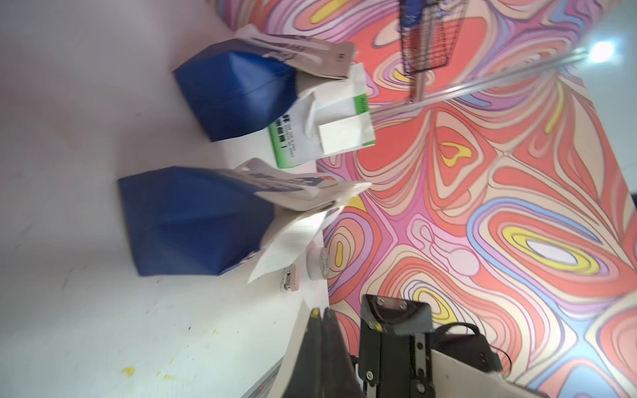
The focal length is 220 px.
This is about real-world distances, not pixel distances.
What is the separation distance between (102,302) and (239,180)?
0.185m

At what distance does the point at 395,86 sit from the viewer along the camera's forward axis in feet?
2.687

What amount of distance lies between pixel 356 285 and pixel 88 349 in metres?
0.777

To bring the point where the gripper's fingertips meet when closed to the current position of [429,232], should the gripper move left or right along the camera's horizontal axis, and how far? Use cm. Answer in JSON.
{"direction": "right", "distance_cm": 39.8}

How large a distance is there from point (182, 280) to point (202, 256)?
0.123m

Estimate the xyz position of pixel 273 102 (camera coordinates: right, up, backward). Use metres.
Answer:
(-0.072, 0.138, -0.352)

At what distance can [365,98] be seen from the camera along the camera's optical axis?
583mm

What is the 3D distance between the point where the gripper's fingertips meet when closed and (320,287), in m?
0.729

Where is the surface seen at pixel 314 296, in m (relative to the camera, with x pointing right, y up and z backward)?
(-0.018, -0.304, -0.717)

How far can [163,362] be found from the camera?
276 mm

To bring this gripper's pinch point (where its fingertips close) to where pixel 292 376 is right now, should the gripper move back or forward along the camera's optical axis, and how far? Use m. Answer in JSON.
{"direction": "back", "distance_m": 0.033}

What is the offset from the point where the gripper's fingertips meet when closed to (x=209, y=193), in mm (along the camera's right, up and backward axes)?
(-116, 53, -139)

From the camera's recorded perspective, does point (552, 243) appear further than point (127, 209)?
Yes

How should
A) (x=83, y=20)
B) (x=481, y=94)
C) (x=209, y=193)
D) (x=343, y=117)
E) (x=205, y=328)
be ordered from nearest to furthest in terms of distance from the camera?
1. (x=209, y=193)
2. (x=83, y=20)
3. (x=205, y=328)
4. (x=343, y=117)
5. (x=481, y=94)

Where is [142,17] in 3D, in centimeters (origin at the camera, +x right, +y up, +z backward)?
(-26.1, 24.6, -32.8)

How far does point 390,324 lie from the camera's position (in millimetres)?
175

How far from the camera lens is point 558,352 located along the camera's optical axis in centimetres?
64.4

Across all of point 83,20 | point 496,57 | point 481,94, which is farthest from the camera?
point 481,94

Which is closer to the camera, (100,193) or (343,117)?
(100,193)

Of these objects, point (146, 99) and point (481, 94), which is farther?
point (481, 94)

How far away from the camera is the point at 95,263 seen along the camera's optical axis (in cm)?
23.3

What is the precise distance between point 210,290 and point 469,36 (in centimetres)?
89.7

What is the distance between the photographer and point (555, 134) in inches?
28.33

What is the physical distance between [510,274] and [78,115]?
1.031 m

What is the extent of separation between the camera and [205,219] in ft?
0.768

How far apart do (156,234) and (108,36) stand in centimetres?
24.7

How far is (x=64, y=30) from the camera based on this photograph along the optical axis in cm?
24.1
